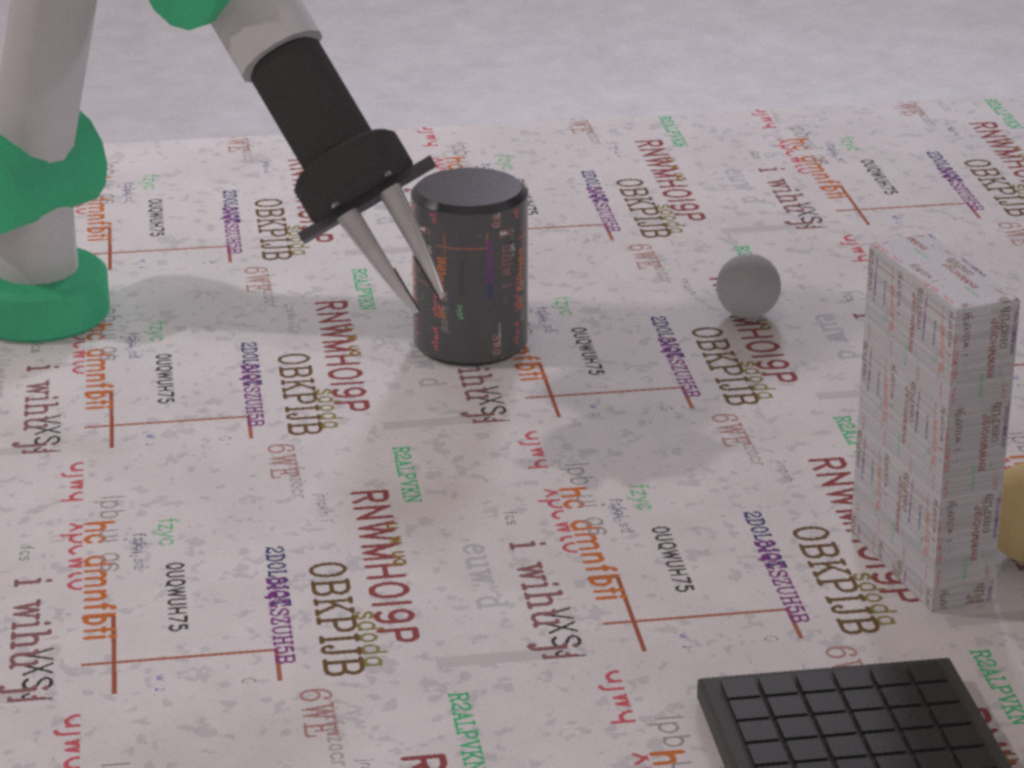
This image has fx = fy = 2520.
Euclidean pixel (627, 540)–the ball @ (748, 285) (meters)	0.30
distance between pixel (533, 211) and the can @ (472, 266) (meters)	0.28
3D distance between the box @ (933, 419) and pixel (967, 723) (meters)	0.17
pixel (533, 211) z distance from camera (meters)	1.84
sensor-to-box @ (933, 419) distance (meters)	1.30
far object pixel (908, 221) vs the can @ (472, 266)	pixel (908, 221)
the ball @ (748, 285) observed depth (meters)	1.64
pixel (347, 749) range from camera (meters)	1.22
